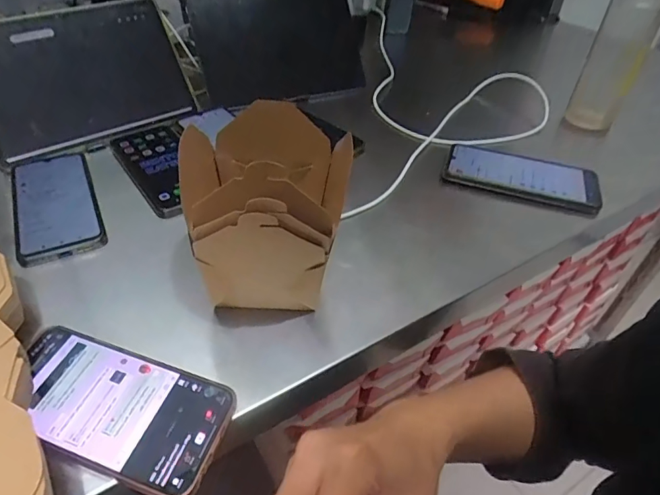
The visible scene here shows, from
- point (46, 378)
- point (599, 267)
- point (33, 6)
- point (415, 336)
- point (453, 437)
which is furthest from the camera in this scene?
point (599, 267)

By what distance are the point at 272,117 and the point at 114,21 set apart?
0.376 metres

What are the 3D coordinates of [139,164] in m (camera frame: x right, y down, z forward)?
(-0.230, -0.100, 0.533)

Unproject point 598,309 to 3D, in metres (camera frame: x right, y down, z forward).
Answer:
(0.600, 0.138, 1.056)

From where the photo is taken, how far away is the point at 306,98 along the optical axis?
27.18 inches

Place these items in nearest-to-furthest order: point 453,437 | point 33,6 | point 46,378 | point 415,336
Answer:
point 453,437 < point 46,378 < point 415,336 < point 33,6

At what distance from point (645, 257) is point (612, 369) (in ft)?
2.584

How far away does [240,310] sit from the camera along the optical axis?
0.388 m

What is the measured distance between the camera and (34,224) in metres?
0.440

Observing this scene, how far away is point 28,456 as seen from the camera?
0.241 m

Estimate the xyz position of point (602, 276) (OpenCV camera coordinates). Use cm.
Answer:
(55.0, 5.8, 95.3)

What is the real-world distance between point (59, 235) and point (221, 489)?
0.575 meters

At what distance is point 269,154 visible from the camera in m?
0.390

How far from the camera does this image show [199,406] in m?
0.312

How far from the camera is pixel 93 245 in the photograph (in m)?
0.430

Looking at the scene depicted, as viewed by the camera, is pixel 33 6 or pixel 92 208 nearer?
pixel 92 208

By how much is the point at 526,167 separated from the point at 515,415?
11.96 inches

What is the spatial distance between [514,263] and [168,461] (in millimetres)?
348

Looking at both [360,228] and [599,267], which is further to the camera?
[599,267]

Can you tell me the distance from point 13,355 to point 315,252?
0.208 meters

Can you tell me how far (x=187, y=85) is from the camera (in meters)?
0.637

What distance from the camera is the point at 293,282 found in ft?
1.159

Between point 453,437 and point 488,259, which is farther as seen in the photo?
point 488,259
